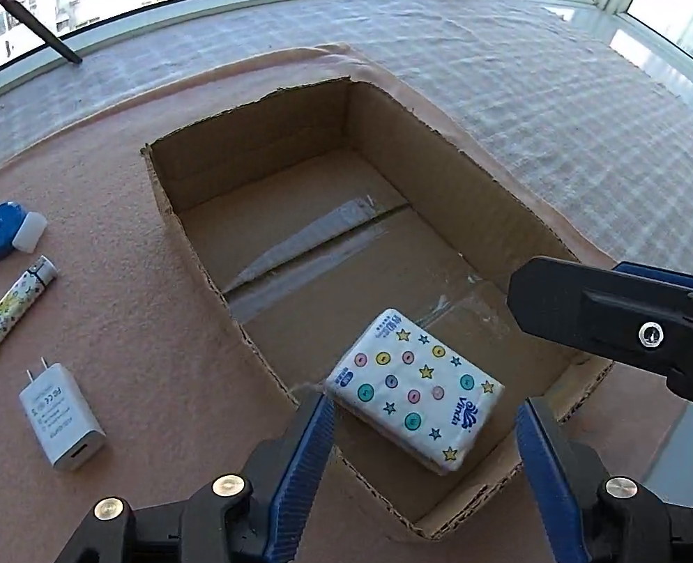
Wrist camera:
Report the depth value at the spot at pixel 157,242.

I'd say 10.7 inches.

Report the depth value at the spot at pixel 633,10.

I'd say 38.2 inches.

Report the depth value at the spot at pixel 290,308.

I'd say 9.9 inches.

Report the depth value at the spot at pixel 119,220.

I'd say 11.0 inches.

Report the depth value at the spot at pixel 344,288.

I'd say 10.4 inches.

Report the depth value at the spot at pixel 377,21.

I'd say 21.1 inches.

